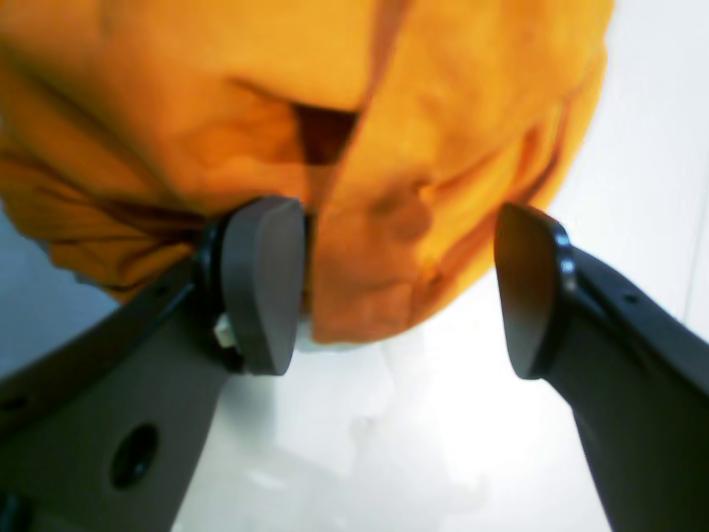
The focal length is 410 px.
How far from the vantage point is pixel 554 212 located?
180mm

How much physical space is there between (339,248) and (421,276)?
0.04 meters

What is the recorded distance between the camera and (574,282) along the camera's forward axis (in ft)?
0.25

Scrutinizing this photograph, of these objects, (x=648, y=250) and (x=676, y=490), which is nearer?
(x=676, y=490)

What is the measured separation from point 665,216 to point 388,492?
18.5 cm

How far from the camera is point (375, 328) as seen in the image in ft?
0.49

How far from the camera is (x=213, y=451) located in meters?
0.16

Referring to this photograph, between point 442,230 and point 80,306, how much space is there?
133 mm

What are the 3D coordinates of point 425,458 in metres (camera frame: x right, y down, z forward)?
(0.031, 0.082, 0.170)

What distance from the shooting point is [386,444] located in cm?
16.8

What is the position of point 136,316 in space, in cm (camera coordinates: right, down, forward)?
(-3.8, 0.9, 7.5)

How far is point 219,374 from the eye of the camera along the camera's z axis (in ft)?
0.31

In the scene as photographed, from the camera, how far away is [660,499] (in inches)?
2.24

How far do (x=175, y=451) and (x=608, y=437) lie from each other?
8.0 cm

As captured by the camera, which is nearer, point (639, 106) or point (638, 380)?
point (638, 380)

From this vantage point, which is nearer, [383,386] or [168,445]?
[168,445]

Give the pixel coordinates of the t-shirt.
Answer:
[364, 148]

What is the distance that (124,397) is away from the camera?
66mm
